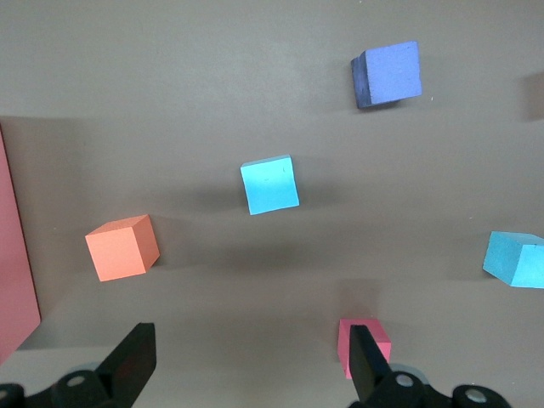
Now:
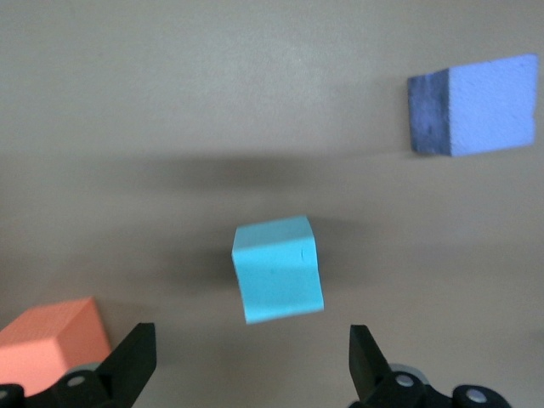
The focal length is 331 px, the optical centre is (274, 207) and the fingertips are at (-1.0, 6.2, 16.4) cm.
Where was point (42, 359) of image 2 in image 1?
[124, 241]
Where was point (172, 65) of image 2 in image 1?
[201, 58]
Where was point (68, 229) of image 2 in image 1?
[132, 167]
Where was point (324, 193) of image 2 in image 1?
[301, 139]
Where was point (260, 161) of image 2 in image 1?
[258, 118]
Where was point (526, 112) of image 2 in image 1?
[415, 75]
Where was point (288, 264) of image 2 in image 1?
[275, 174]
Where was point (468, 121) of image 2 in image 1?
[380, 81]
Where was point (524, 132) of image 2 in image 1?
[415, 87]
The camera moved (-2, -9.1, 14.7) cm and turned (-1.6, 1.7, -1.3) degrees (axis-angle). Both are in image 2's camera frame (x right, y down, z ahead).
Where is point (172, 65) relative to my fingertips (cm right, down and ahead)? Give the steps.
Match in image 1: (201, 58)
Lens distortion: small
With the camera's turn undone = (201, 58) rotated by (1.6, -1.7, 1.3) degrees = (193, 44)
Shift in x = 193 - 172 = 21 px
Pixels from centre = 193 - 274 = -81 px
Depth = (focal length * move right - pixels from centre * move ahead) / shift = (331 * (-2) - (-81) * 14.7) / 21 = (-662 - (-1190.7)) / 21 = 528.7 / 21 = 25.2 cm
Right of the camera = (x - centre x) * depth / focal length = (172 - 274) * 25.2 / 331 = -7.8 cm
Down from the camera = (y - centre y) * depth / focal length = (65 - 207) * 25.2 / 331 = -10.8 cm
Offset = (right, down, depth) - fingertips = (-7.8, -10.8, 25.2) - (-1.0, 6.2, 16.4) = (-6.8, -17.0, 8.8) cm
Between the fingers? no
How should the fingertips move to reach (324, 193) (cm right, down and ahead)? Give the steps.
Match in image 1: (301, 139)
Lens distortion: small
With the camera's turn undone = (301, 139) rotated by (1.6, -1.7, 1.3) degrees = (293, 130)
Shift in y = 130 - 193 = -63 px
Pixels from centre = 130 - 207 = -77 px
Depth = (focal length * move down - pixels from centre * move ahead) / shift = (331 * (-9.1) - (-77) * 14.7) / (-63) = (-3012.1 - (-1131.9)) / (-63) = -1880.2 / (-63) = 29.8 cm
Right of the camera = (x - centre x) * depth / focal length = (324 - 274) * 29.8 / 331 = 4.5 cm
Down from the camera = (y - centre y) * depth / focal length = (193 - 207) * 29.8 / 331 = -1.3 cm
Offset = (right, down, depth) - fingertips = (4.5, -1.3, 29.8) - (-1.0, 6.2, 16.4) = (5.5, -7.5, 13.4) cm
Between the fingers? no
